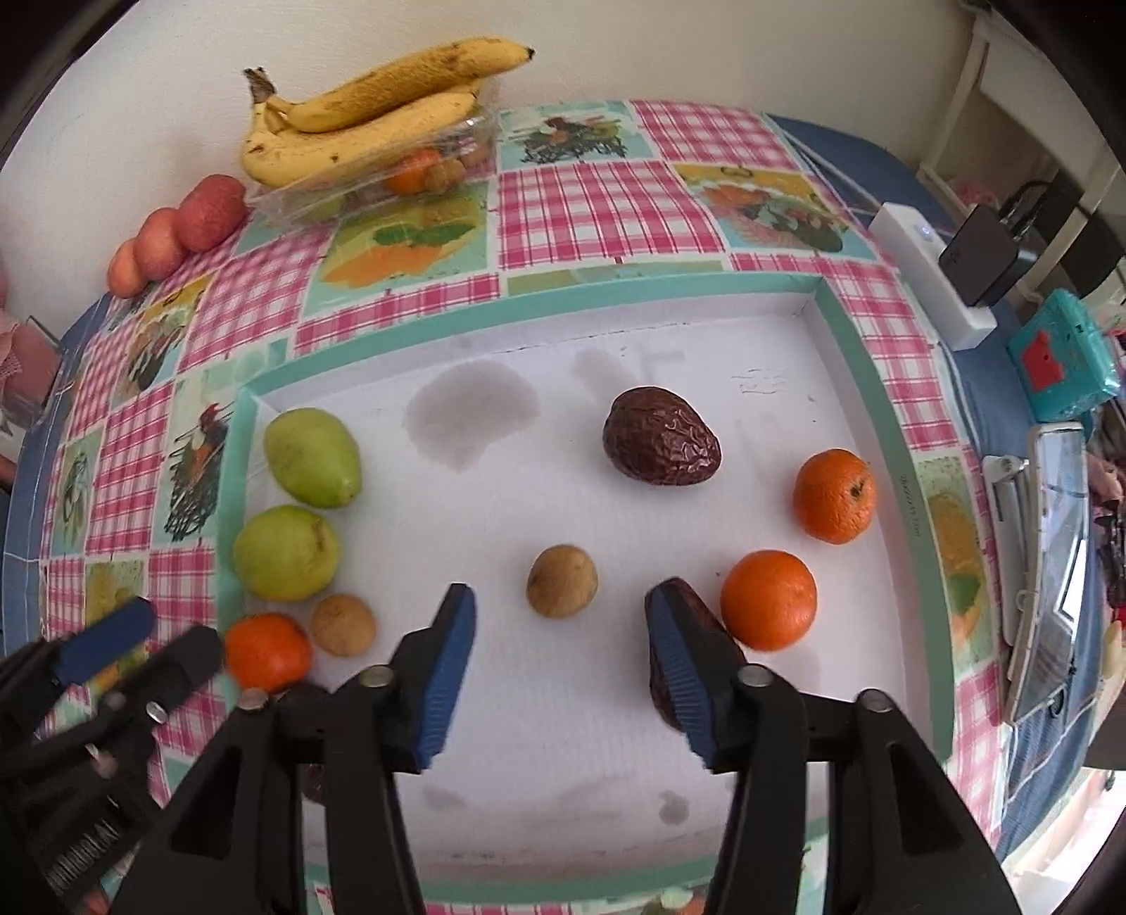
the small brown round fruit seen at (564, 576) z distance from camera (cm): 14.3
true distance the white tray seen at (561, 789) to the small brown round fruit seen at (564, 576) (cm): 8.6
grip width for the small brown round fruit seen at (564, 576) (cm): 2.4
